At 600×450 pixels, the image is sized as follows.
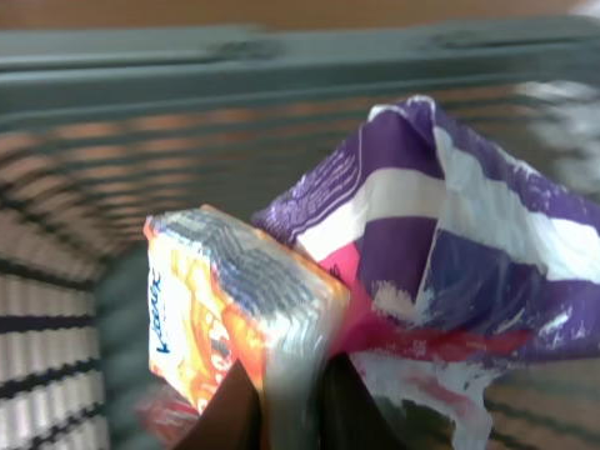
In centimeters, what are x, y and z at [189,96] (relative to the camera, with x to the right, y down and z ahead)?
(-5.2, -6.0, 19.0)

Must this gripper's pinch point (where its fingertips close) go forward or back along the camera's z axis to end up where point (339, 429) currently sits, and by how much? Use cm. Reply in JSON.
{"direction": "back", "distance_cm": 3.5}

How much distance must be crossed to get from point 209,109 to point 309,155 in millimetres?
94

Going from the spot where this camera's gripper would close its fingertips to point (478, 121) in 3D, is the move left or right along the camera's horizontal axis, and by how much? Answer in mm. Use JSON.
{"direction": "right", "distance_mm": 130}

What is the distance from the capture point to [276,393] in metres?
0.071

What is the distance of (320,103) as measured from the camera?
22.3 cm

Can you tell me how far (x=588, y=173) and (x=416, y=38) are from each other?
164 millimetres

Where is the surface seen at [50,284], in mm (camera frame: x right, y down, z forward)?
(-177, 42, 282)

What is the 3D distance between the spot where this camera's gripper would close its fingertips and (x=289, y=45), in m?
0.149

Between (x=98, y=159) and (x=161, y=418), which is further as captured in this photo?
(x=161, y=418)

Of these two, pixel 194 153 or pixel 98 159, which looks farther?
pixel 194 153

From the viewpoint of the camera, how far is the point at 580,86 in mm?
256

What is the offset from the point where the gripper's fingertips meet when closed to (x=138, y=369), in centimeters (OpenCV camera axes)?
(-13.9, 9.3, 25.6)

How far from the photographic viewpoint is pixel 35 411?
235 mm

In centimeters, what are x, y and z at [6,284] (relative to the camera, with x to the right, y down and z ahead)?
(-16.8, 3.4, 22.7)

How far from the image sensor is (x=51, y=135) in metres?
0.189

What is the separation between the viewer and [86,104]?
176mm

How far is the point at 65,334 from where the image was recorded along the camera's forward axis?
0.293 metres

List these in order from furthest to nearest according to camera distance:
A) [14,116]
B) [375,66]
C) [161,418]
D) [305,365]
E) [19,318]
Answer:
1. [161,418]
2. [19,318]
3. [375,66]
4. [14,116]
5. [305,365]

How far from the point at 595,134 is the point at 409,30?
0.502ft

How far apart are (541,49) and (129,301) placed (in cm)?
36.1

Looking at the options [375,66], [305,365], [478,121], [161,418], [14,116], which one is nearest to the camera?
[305,365]

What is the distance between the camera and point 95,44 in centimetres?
15.8

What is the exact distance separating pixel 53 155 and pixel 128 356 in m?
0.213

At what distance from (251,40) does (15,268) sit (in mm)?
191

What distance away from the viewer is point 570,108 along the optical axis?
26.7cm

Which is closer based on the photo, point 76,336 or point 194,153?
point 194,153
